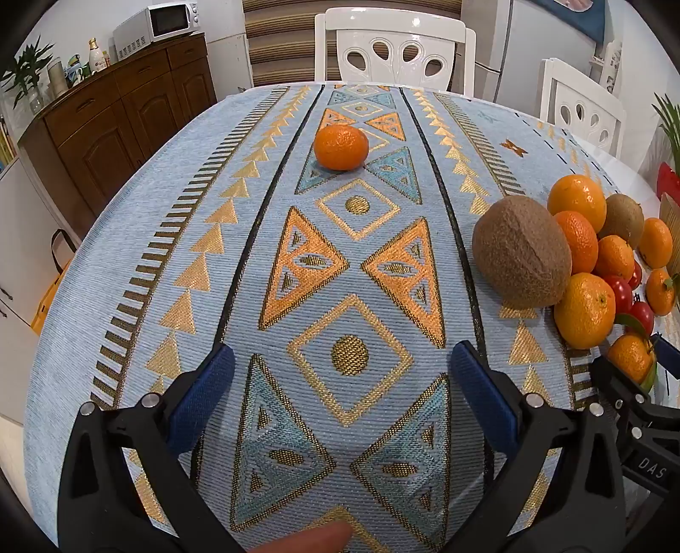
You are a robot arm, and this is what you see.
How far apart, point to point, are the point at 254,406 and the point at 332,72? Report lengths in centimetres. approx. 138.0 cm
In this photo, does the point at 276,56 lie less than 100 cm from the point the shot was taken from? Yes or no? no
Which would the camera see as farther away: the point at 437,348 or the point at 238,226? the point at 238,226
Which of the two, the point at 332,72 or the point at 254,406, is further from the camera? the point at 332,72
